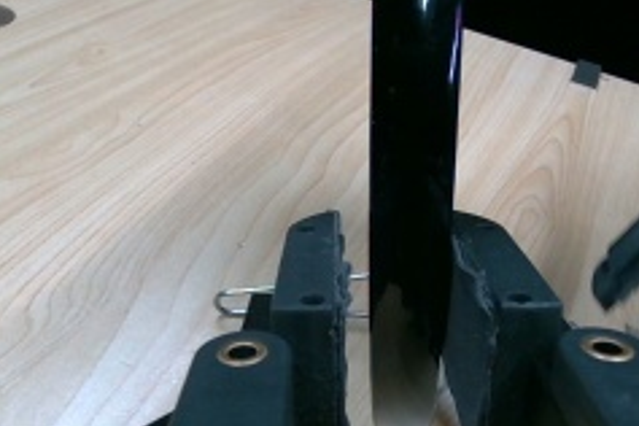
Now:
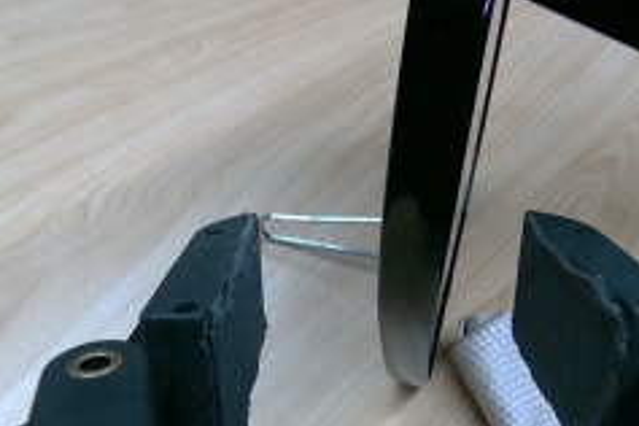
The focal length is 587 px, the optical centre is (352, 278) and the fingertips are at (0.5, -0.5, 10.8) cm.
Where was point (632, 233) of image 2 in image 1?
[578, 243]
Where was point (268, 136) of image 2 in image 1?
[206, 202]
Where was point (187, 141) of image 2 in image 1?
[123, 222]
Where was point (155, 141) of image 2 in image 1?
[89, 228]
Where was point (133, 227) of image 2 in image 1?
[83, 328]
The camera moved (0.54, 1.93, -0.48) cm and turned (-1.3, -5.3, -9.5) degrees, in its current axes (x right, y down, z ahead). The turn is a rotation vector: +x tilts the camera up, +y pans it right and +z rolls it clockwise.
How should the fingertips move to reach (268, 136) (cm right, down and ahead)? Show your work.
In image 1: (206, 202)
Lens distortion: small
With the camera's turn undone = (206, 202) rotated by (1.3, 5.3, 9.5) degrees = (277, 172)
Parallax in y = 172 - 136 = 36 px
Pixels from centre = 172 - 278 = -106 px
Depth = (focal length * move down - pixels from centre * move ahead) / parallax = (587 * 1.93 - (-106) * (-0.48)) / 36 = (1132.91 - 50.88) / 36 = 1082.03 / 36 = 30.1 cm
Right of the camera = (x - centre x) * depth / focal length = (268 - 352) * 30.1 / 587 = -4.3 cm
Down from the camera = (y - centre y) * depth / focal length = (136 - 278) * 30.1 / 587 = -7.3 cm
Offset = (right, down, depth) - fingertips = (-4.3, -7.3, 30.1) - (0.5, -0.5, 10.8) = (-4.8, -6.8, 19.3) cm
Between the fingers? no
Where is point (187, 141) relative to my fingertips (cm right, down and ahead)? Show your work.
In image 1: (123, 222)
Lens distortion: small
With the camera's turn undone = (123, 222) rotated by (1.3, 5.3, 9.5) degrees = (196, 179)
Parallax in y = 179 - 141 = 38 px
Pixels from centre = 179 - 278 = -99 px
Depth = (focal length * move down - pixels from centre * move ahead) / parallax = (587 * 1.93 - (-99) * (-0.48)) / 38 = (1132.91 - 47.52) / 38 = 1085.39 / 38 = 28.6 cm
Right of the camera = (x - centre x) * depth / focal length = (187 - 352) * 28.6 / 587 = -8.0 cm
Down from the camera = (y - centre y) * depth / focal length = (141 - 278) * 28.6 / 587 = -6.7 cm
Offset = (right, down, depth) - fingertips = (-8.0, -6.7, 28.6) - (0.5, -0.5, 10.8) = (-8.5, -6.2, 17.8) cm
Between the fingers? no
